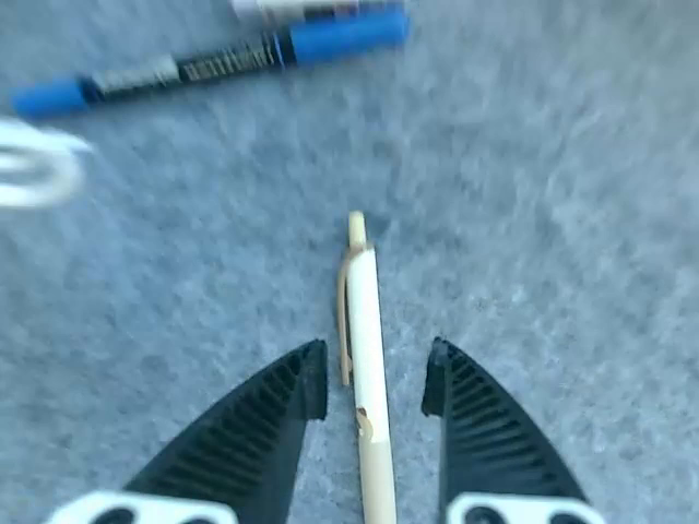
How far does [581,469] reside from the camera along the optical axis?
0.17 metres

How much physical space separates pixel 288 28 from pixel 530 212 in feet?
0.34

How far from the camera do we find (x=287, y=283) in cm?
17.2

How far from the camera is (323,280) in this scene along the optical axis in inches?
6.77

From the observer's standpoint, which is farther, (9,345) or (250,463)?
(9,345)

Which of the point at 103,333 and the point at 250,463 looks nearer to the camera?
the point at 250,463

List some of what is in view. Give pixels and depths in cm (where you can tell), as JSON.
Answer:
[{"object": "white marker", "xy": [318, 10]}, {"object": "cream pen", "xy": [367, 370], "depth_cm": 16.4}, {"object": "black marker", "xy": [208, 66], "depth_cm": 17.3}]

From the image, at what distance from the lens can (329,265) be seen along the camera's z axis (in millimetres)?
172

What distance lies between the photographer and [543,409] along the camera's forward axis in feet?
0.56

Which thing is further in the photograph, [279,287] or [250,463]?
[279,287]

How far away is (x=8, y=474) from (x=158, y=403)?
62 mm

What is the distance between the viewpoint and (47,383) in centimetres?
17.4

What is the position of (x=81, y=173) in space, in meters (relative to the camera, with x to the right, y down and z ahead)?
(-0.100, -0.032, 0.176)

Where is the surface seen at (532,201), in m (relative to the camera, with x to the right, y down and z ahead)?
(0.059, -0.021, 0.171)

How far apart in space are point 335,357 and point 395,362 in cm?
2.1

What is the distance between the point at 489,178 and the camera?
6.76 inches

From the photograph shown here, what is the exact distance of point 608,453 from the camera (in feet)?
0.55

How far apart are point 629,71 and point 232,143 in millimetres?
142
